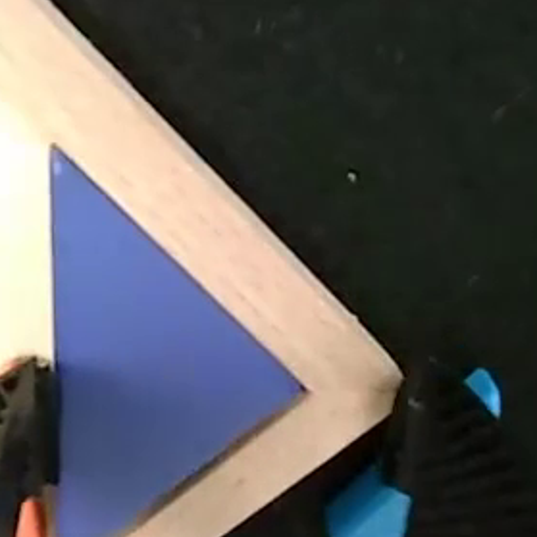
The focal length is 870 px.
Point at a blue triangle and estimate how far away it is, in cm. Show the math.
Pixel: (164, 378)
Edge pixels: (56, 356), (267, 353)
Apparent span = sqrt((267 - 56)**2 + (356 - 353)**2) = 211 px
Actual span ~ 3.1 cm
Depth = focal length * actual span / apparent span = 870 * 3.1 / 211 = 12.8 cm
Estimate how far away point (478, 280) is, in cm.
12.6
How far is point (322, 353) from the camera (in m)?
0.12
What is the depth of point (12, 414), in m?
0.12
